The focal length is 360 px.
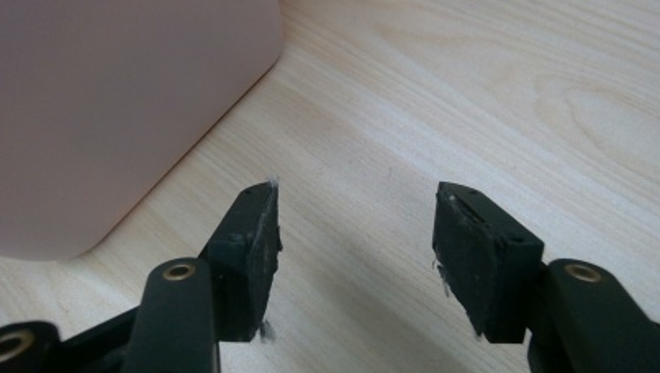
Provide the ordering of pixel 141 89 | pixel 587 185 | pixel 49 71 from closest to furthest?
pixel 49 71 < pixel 141 89 < pixel 587 185

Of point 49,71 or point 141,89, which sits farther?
point 141,89

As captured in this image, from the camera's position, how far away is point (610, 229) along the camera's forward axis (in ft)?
0.437

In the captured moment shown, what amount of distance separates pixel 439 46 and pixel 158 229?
0.151 meters

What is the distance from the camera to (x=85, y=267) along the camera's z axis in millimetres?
141

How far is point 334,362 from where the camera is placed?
123 mm

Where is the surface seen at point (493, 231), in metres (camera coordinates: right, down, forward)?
(0.034, 0.009, 0.074)

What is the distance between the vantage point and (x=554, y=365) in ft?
0.211

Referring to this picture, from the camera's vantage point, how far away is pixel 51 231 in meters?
0.121

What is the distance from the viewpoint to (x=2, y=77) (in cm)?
8.4

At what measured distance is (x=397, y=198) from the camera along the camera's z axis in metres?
0.143

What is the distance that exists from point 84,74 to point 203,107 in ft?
0.166

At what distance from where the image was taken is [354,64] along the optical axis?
169 mm

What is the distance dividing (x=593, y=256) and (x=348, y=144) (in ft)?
0.332

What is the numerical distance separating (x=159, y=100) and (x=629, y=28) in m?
0.208

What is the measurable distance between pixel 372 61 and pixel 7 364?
16.1cm

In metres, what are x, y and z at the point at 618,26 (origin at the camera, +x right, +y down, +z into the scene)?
(0.134, -0.075, 0.166)

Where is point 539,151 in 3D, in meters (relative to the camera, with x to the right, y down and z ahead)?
(0.086, -0.014, 0.146)

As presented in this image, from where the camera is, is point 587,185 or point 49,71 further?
point 587,185

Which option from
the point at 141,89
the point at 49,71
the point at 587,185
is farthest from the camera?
the point at 587,185

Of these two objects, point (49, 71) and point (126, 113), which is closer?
point (49, 71)

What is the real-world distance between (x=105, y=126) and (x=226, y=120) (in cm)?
5.6

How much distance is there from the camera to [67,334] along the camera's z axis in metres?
0.132
